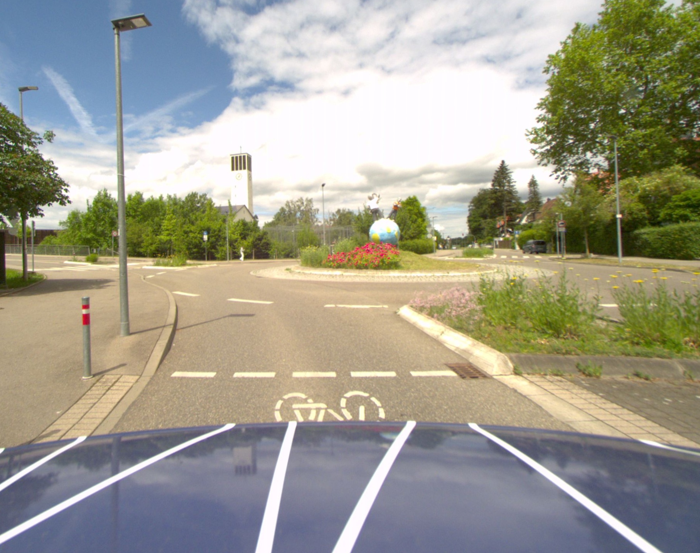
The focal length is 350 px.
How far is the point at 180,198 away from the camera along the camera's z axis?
153 ft

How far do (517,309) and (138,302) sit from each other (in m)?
9.01

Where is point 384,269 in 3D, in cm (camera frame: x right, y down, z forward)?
(147, -39, 1771)

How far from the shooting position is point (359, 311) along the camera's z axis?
863cm

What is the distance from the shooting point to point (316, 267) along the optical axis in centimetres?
1944

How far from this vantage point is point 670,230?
27.3 metres

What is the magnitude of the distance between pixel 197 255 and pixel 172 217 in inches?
265

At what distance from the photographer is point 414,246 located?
4893cm

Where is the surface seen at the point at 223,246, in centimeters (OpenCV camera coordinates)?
(-1421, -323, 3671)

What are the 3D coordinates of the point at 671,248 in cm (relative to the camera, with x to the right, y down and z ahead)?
(2099, -209, 2743)

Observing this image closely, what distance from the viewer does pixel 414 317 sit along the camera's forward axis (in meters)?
7.31

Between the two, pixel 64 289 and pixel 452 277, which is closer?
pixel 64 289

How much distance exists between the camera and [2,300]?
896cm

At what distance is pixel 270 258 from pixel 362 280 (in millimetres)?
27245

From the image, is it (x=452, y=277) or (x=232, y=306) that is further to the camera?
(x=452, y=277)

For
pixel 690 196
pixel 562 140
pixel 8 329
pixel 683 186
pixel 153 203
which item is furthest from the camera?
pixel 153 203

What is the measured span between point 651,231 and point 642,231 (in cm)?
109

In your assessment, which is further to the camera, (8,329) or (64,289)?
(64,289)

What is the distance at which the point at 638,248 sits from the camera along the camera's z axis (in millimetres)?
31827

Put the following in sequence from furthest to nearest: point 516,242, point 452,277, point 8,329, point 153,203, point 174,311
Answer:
point 516,242, point 153,203, point 452,277, point 174,311, point 8,329

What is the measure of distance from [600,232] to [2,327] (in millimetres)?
43431

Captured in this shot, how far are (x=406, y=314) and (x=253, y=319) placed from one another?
10.8 ft

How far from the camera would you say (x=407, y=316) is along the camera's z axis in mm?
7507
